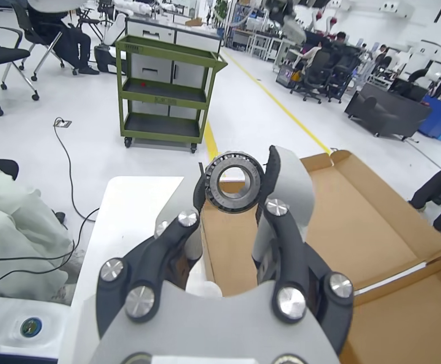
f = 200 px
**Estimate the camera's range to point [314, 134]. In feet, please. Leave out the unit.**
8.2

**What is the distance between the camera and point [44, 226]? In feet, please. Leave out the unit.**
2.2

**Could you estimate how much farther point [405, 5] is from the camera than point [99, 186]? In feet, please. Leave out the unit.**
8.0

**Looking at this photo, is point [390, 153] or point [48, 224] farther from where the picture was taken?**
point [390, 153]

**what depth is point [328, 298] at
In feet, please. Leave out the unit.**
0.2

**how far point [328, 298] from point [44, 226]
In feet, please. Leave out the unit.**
2.9

